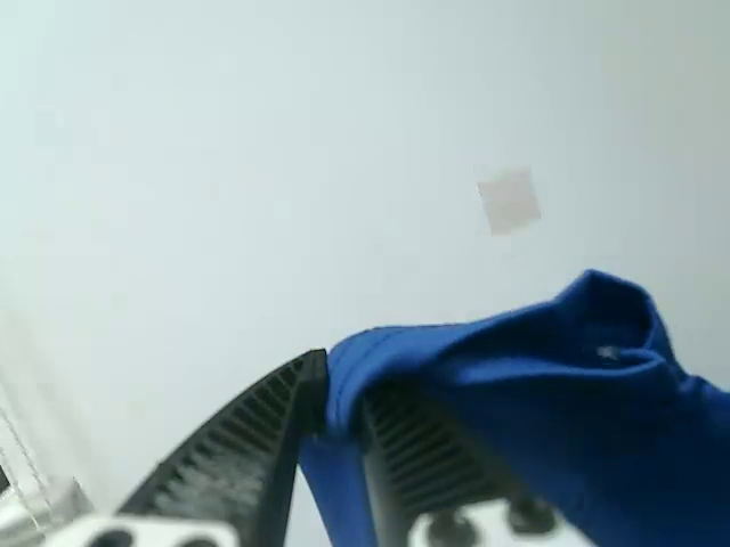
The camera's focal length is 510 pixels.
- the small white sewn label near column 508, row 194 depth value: 549 millimeters
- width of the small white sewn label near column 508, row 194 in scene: 54 millimeters
